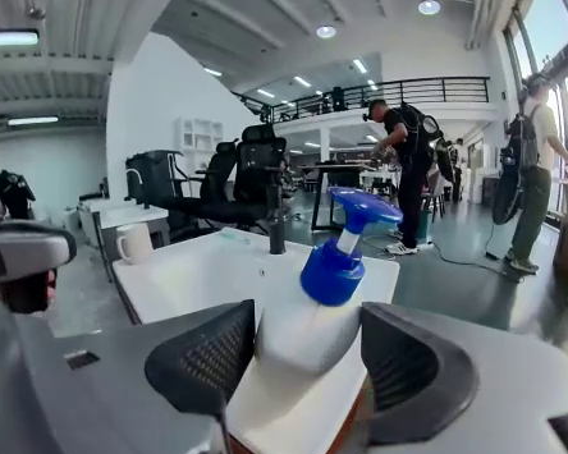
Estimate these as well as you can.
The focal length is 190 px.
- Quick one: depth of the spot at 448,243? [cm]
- I'd say 161.3 centimeters.
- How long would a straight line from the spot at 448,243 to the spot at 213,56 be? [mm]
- Somewhere around 9072 millimeters.
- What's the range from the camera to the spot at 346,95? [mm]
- Approximately 5396 millimeters.
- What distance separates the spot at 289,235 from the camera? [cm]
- Its depth is about 220.0 centimeters.
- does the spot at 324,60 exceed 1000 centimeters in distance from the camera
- no
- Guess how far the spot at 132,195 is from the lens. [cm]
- Its depth is about 204.1 centimeters.
